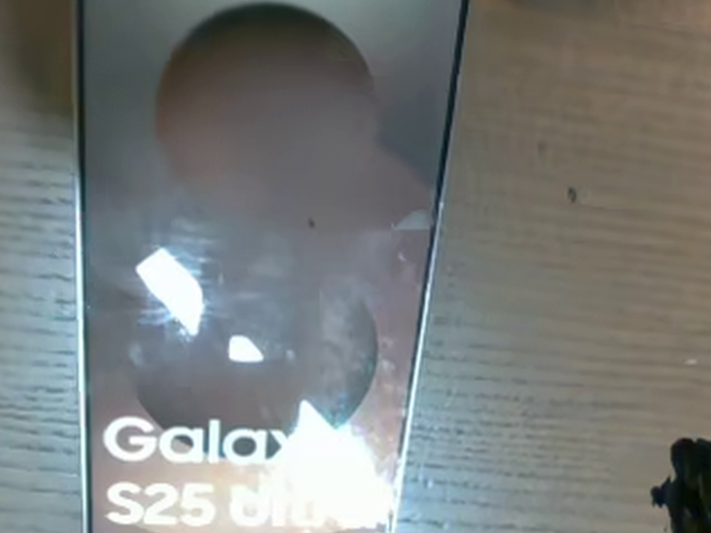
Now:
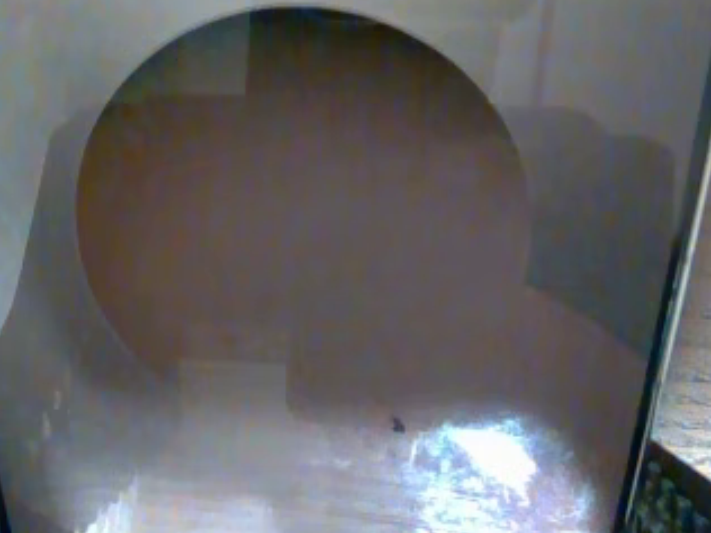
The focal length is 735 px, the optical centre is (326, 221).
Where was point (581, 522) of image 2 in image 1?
[403, 286]
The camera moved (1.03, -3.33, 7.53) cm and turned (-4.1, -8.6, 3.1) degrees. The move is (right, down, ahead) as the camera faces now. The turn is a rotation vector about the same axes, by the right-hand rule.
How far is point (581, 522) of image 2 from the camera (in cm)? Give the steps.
Match in image 1: (403, 286)
Lens distortion: small
Corrected for the turn = (403, 286) rotated by (4.1, 8.6, -3.1) degrees = (519, 227)
Disparity in y = 227 - 522 = -295 px
Pixels from centre = 227 - 221 = 6 px
Depth = (focal length * move down - pixels from centre * move ahead) / disparity = (735 * (-3.33) - 6 * 7.53) / (-295) = (-2447.55 - 45.18) / (-295) = -2492.73 / (-295) = 8.4 cm
